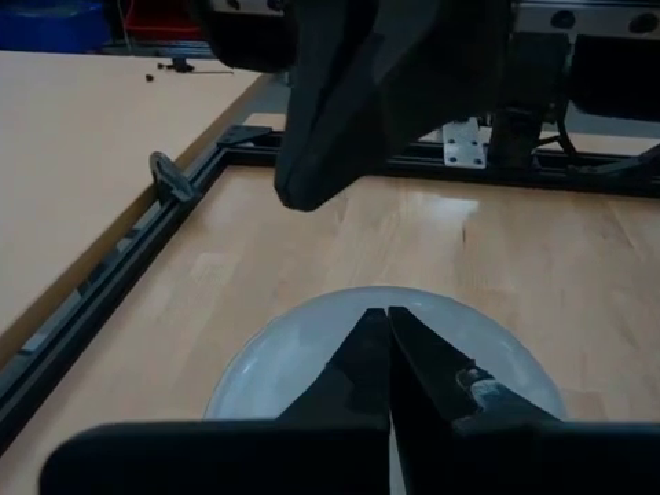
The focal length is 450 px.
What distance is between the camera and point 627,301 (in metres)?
0.378

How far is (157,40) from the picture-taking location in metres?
3.329

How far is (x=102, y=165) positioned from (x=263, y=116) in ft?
0.825

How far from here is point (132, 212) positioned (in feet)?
1.686

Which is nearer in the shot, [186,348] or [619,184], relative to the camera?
[186,348]

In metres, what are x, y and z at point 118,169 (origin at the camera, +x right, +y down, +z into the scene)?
(-0.270, -0.099, 0.579)

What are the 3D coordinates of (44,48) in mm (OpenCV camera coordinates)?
(-1767, -1230, 2813)

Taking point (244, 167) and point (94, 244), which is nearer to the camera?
point (94, 244)

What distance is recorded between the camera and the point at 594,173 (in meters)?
0.512

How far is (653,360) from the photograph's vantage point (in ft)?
1.072

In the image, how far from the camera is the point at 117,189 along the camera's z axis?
541 millimetres

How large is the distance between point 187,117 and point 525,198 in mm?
522

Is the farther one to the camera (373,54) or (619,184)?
(619,184)

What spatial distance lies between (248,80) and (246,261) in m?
0.552

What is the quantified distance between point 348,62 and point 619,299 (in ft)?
1.209

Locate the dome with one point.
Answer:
(304, 359)

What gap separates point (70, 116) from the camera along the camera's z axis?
0.725 metres

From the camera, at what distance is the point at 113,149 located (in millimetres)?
627
